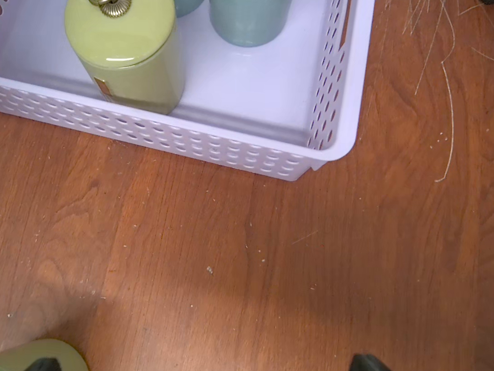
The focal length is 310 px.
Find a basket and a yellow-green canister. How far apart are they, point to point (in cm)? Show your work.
Basket: at (265, 115), depth ≈ 28.6 cm
Yellow-green canister: at (119, 17), depth ≈ 20.4 cm
Offset in the image plane ≈ 11.9 cm
Depth offset = 28.6 - 20.4 = 8.2 cm
Total distance = √(offset in the image plane² + depth offset²) = √(11.9² + 8.2²) = 14.5 cm
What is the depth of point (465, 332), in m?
0.244
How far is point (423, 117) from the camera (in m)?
0.283
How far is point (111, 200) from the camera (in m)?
0.275
